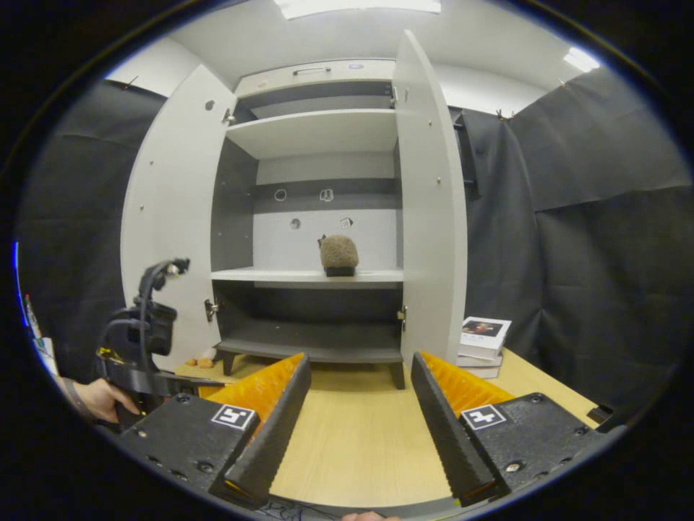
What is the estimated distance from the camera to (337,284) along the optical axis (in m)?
0.719

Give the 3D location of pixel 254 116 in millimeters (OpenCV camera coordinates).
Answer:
(-331, -566, 607)

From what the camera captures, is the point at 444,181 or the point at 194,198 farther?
the point at 194,198

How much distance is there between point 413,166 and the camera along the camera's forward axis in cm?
34.5

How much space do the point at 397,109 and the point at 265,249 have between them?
0.645m

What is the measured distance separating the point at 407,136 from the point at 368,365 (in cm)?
63.9

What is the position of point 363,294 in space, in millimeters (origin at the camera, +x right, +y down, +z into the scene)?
(50, 118, 709)

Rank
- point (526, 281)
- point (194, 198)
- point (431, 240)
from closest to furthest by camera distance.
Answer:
1. point (431, 240)
2. point (194, 198)
3. point (526, 281)

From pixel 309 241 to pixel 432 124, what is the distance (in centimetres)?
59.9

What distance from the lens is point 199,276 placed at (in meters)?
0.457

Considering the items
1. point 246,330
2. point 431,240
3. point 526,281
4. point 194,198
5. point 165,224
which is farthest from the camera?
point 526,281

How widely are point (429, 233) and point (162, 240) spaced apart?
465mm

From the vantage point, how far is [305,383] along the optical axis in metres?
0.124

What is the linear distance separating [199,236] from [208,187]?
14.5cm

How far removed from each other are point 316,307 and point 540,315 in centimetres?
115.5

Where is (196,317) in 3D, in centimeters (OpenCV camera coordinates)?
(-34.3, 14.2, 43.0)

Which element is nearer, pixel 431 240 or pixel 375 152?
pixel 431 240

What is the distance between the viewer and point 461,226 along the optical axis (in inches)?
7.94

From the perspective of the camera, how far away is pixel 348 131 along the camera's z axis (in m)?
0.561

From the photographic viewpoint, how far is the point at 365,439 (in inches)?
11.35

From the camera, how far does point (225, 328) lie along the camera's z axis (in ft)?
1.773

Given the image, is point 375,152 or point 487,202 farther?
point 487,202

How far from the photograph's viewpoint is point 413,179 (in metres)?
0.355
